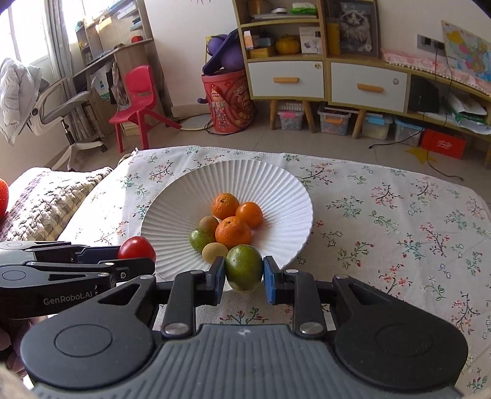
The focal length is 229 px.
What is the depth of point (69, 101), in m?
1.161
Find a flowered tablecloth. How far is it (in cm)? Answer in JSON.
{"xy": [384, 215], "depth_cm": 28.0}
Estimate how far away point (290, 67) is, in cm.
89.1
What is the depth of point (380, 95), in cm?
80.1
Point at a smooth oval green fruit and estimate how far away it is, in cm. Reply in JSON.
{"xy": [244, 272], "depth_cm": 13.2}
